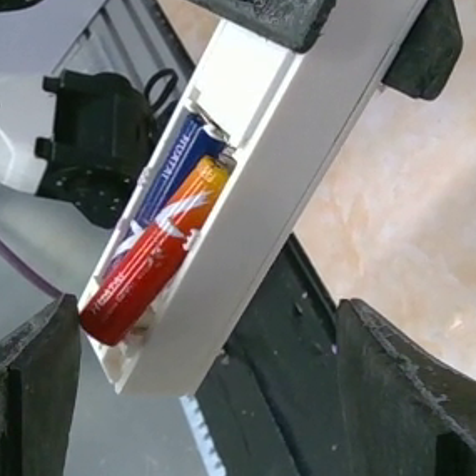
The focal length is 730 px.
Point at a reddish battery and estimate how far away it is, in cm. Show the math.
Pixel: (151, 263)
Opposite edges: (94, 336), (223, 167)
Span in pixels = √((223 - 94)² + (336 - 167)²) = 213 px
Actual span ≈ 4.3 cm
Distance from the camera = focal length · actual span / span in pixels = 730 · 4.3 / 213 = 14.7 cm
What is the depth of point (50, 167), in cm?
45.3
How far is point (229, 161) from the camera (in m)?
0.142
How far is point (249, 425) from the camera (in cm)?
46.8
